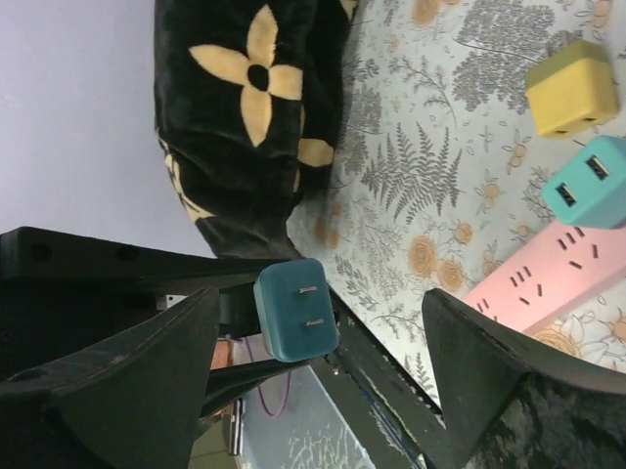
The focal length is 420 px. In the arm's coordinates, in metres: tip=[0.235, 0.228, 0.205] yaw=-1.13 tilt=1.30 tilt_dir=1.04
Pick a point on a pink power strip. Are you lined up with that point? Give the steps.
Pink power strip: at (580, 264)
Where the gripper would land if lowered straight down: (613, 277)
Error right in the picture: about -0.015 m
Error up in the picture: about 0.007 m
Picture right, in the arm's axes = (cos(yaw), sin(yaw)) = (cos(-1.13), sin(-1.13)) = (0.427, -0.904)
Picture up, in the arm's axes = (-sin(yaw), cos(yaw)) = (0.904, 0.427)
Move = error right * picture right + error up * picture up = -0.015 * (0.427, -0.904) + 0.007 * (0.904, 0.427) = (0.000, 0.017) m
Target = tip + move = (0.235, 0.228) + (0.000, 0.017) = (0.235, 0.245) m
Distance to move = sqrt(0.000^2 + 0.017^2) = 0.017 m
Lined up (within 0.02 m)? 0.017 < 0.02, so yes
